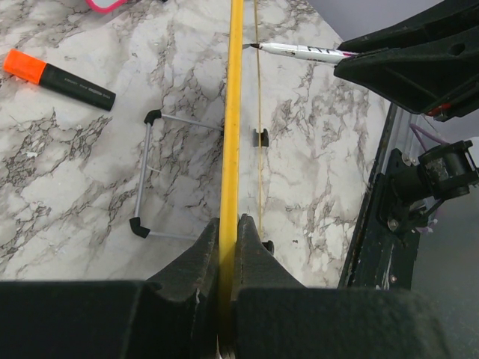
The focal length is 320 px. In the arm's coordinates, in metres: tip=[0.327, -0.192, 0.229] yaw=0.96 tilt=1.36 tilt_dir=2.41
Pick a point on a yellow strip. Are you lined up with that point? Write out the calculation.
Yellow strip: at (228, 216)
Going straight down, the gripper lands at: (129, 285)
Offset right in the picture: about -0.015 m (measured in the arm's xy plane; from this camera angle, the point appears right of the landing spot)
Offset up in the picture: about -0.008 m (measured in the arm's xy plane; from this camera angle, the point appears above the landing spot)
Picture right, in the arm's axes = (cos(yaw), sin(yaw)) = (cos(0.96), sin(0.96)) = (0.574, 0.819)
Picture up, in the arm's axes = (-sin(yaw), cos(yaw)) = (-0.819, 0.574)
Move = offset right * picture right + offset up * picture up = -0.015 * (0.574, 0.819) + (-0.008) * (-0.819, 0.574) = (-0.002, -0.017) m
Goal = tip + move = (0.327, -0.192) + (-0.002, -0.017) = (0.325, -0.209) m
Distance to move = sqrt((-0.002)^2 + (-0.017)^2) = 0.017 m
Lined up (within 0.02 m)? 0.017 < 0.02, so yes
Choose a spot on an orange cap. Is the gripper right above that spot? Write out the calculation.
Orange cap: at (22, 65)
Going straight down, the gripper lands at: (129, 285)
Offset right in the picture: about -0.140 m
Offset up in the picture: about 0.197 m
Picture right, in the arm's axes = (cos(yaw), sin(yaw)) = (cos(0.96), sin(0.96)) = (0.574, 0.819)
Picture up, in the arm's axes = (-sin(yaw), cos(yaw)) = (-0.819, 0.574)
Move = offset right * picture right + offset up * picture up = -0.140 * (0.574, 0.819) + 0.197 * (-0.819, 0.574) = (-0.242, -0.002) m
Goal = tip + move = (0.327, -0.192) + (-0.242, -0.002) = (0.085, -0.194) m
Distance to move = sqrt((-0.242)^2 + (-0.002)^2) = 0.242 m
Lined up (within 0.02 m)? 0.242 >= 0.02, so no
